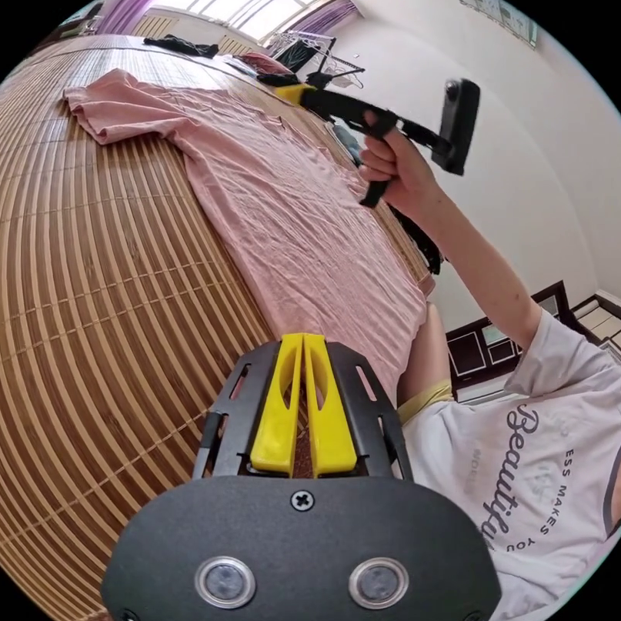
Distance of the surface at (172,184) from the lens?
That's 218 mm.
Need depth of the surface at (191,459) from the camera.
127 mm.
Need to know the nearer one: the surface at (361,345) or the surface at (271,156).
The surface at (361,345) is closer.
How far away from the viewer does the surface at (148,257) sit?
Looks like 171 mm.
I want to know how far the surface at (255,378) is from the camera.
87 mm, roughly.
